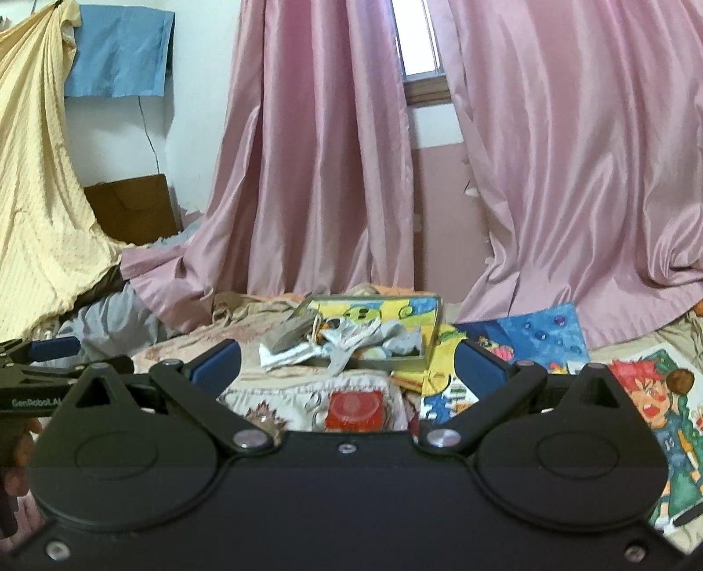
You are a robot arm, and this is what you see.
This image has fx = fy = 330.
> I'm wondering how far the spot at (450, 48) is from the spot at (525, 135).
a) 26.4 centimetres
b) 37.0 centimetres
a
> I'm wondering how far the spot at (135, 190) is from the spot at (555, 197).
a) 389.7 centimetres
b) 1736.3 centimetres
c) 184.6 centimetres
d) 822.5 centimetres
c
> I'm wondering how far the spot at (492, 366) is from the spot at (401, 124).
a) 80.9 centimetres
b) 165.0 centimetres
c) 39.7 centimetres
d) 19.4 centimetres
a
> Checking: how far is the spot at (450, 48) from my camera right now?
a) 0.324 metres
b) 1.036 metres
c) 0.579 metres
c
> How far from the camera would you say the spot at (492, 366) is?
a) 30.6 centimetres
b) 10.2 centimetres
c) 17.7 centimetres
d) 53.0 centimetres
b
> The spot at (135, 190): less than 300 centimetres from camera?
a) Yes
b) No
a
